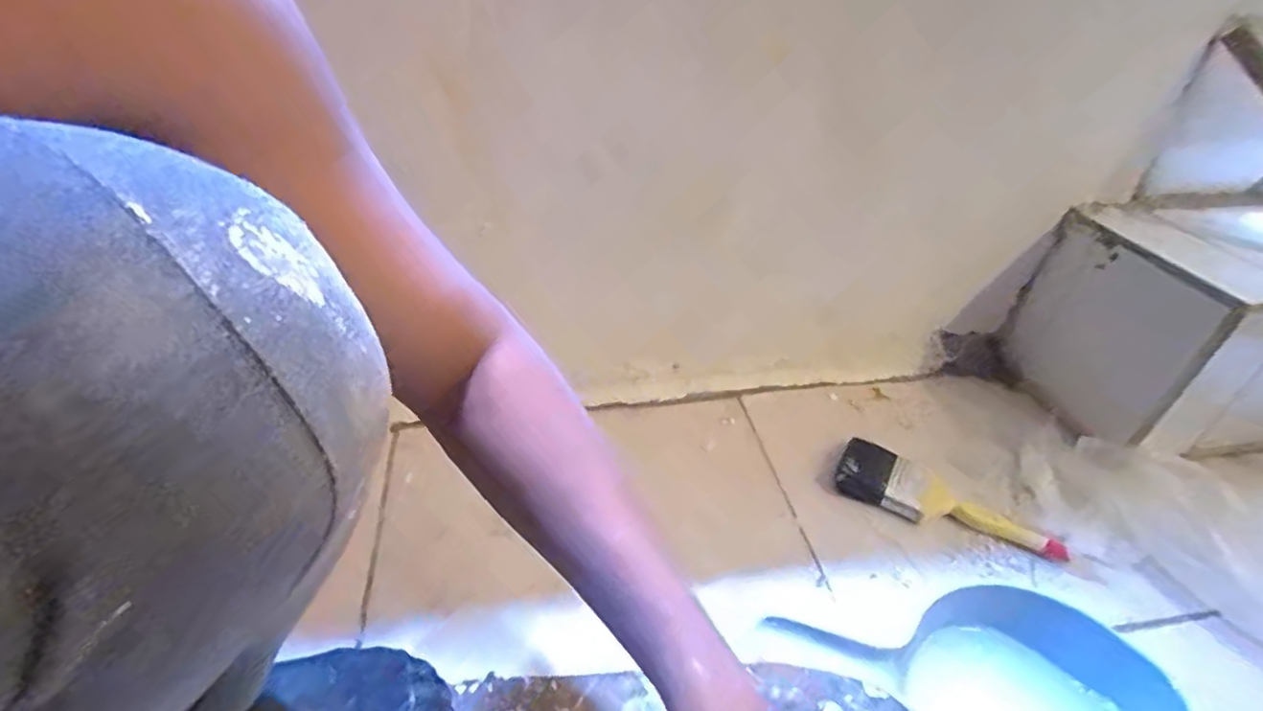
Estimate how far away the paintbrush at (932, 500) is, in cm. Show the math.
Edge pixels: (838, 461), (1068, 553)
True size across the line of sight ≈ 24.9 cm
Size in the image = √((1068 - 838)² + (553 - 461)²) = 248 px
Focal length ≈ 600 px
Depth = focal length · true size / size in the image = 600 · 24.9 / 248 = 60.2 cm
